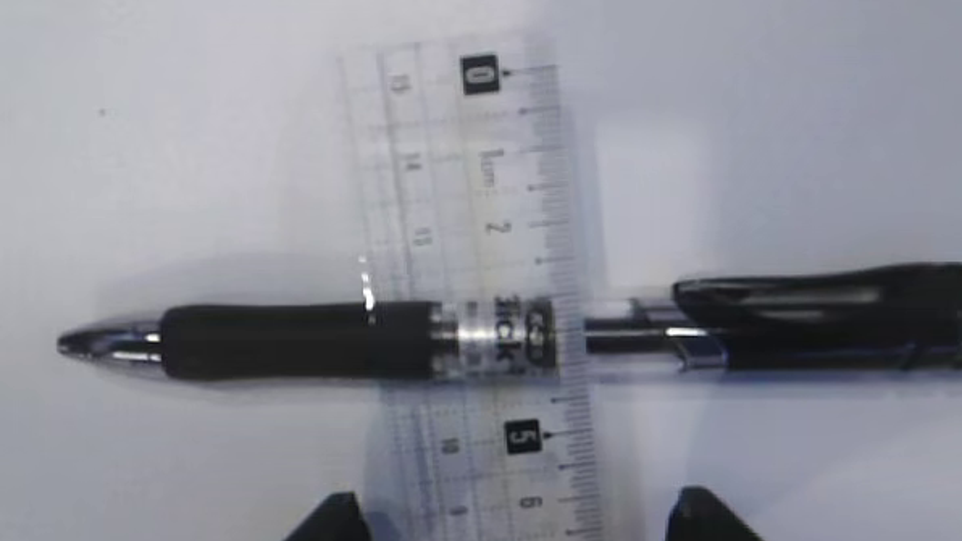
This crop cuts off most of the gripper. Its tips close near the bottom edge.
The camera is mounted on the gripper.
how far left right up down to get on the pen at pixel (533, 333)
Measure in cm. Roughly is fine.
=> right by 0; up by 3
